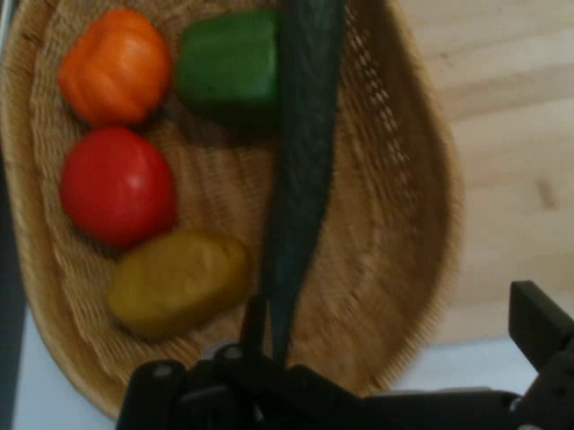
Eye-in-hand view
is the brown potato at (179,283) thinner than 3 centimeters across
Nope
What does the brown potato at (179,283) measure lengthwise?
9.2 centimeters
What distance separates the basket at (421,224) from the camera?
32.6 centimeters
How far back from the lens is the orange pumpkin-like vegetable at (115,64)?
34.6 centimeters
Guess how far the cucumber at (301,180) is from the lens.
31.7 centimeters
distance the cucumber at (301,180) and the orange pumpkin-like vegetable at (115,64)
14.2 centimeters
